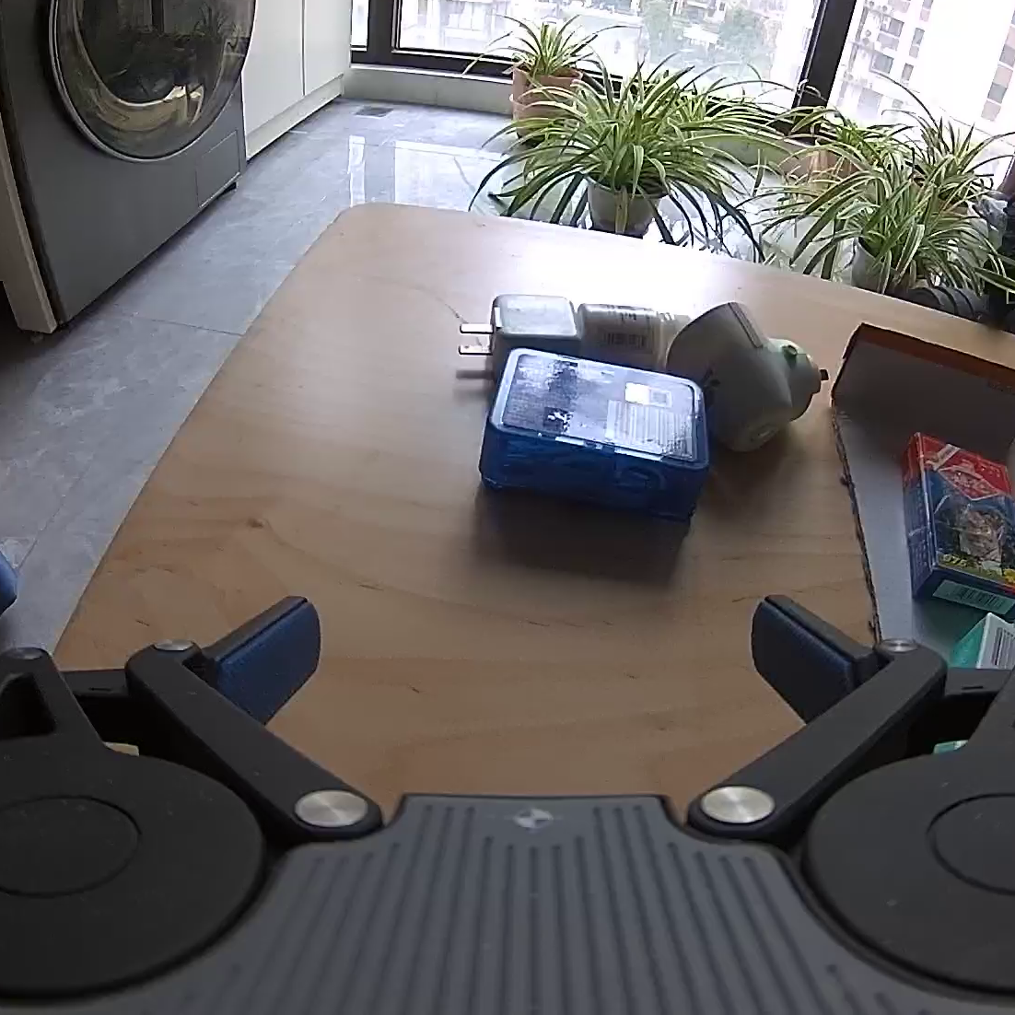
Width-wise, the blue plastic case at pixel (574,426) comes in at 8.5 cm.
Along the camera's viewing axis, the barcode at pixel (957,592) is 24.8 cm out.
The 3D distance between the blue plastic case at pixel (574,426) and the barcode at pixel (957,592) comes to 17.9 cm.
